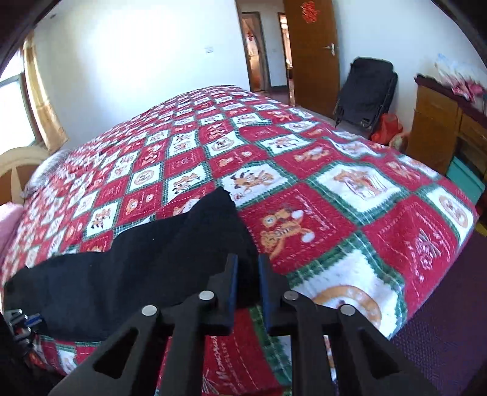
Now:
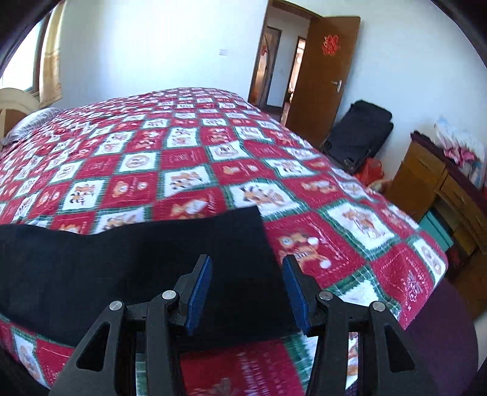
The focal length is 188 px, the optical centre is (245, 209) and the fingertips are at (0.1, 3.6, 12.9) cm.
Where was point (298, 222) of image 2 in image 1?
[284, 197]
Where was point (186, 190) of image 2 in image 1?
[184, 192]
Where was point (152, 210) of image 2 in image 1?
[156, 217]
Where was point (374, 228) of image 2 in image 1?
[371, 186]
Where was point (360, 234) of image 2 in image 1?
[352, 195]
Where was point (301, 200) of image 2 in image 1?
[290, 174]
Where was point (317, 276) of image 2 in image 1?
[297, 252]
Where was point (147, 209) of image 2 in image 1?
[152, 217]
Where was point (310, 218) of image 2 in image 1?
[297, 190]
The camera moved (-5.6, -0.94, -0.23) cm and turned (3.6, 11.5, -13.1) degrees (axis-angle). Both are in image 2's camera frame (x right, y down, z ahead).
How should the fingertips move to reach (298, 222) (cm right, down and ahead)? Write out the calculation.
In image 1: (284, 197)
Lens distortion: small
With the camera's turn undone = (284, 197) rotated by (-3.6, -11.5, 13.1) degrees = (246, 214)
Disparity in x = 246 - 298 = -52 px
Pixels from centre = 246 - 245 = 1 px
Depth = (focal length * move right - pixels from centre * move ahead) / disparity = (188 * (-5.6) - 1 * (-0.23)) / (-52) = (-1052.8 - (-0.23)) / (-52) = -1052.57 / (-52) = 20.2 cm
Right of the camera ≈ 5.9 cm
Down from the camera ≈ 1.4 cm
Offset = (right, down, depth) - fingertips = (5.9, 1.4, 20.2) - (0.1, 3.6, 12.9) = (5.8, -2.2, 7.3) cm
Between the fingers? no
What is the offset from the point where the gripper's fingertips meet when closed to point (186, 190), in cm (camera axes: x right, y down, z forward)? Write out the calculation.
In image 1: (184, 192)
Lens distortion: small
With the camera's turn undone = (184, 192) rotated by (-3.6, -11.5, 13.1) degrees = (144, 184)
Disparity in x = 144 - 186 = -42 px
Pixels from centre = 144 - 245 = -101 px
Depth = (focal length * move right - pixels from centre * move ahead) / disparity = (188 * (-5.6) - (-101) * (-0.23)) / (-42) = (-1052.8 - 23.23) / (-42) = -1076.03 / (-42) = 25.6 cm
Right of the camera ≈ -8.3 cm
Down from the camera ≈ -2.7 cm
Offset = (right, down, depth) - fingertips = (-8.3, -2.7, 25.6) - (0.1, 3.6, 12.9) = (-8.4, -6.3, 12.7) cm
Between the fingers? no
